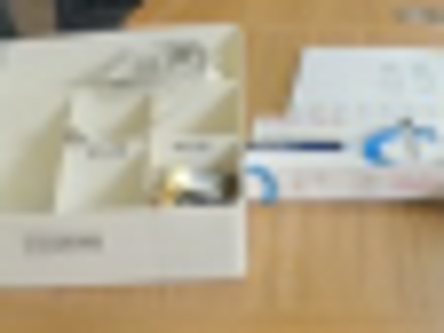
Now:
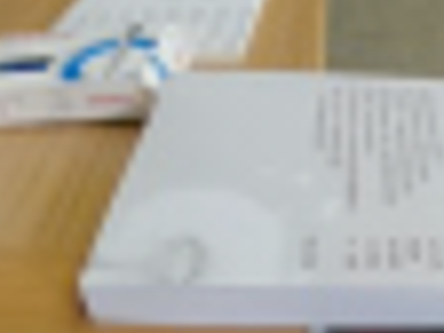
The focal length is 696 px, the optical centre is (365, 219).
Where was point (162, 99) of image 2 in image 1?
out of view
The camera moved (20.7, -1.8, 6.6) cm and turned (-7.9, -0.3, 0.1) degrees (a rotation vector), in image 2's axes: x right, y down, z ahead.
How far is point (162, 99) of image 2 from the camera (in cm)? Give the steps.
Same point in image 1: out of view, so can't triangulate
Estimated depth ≈ 41.8 cm
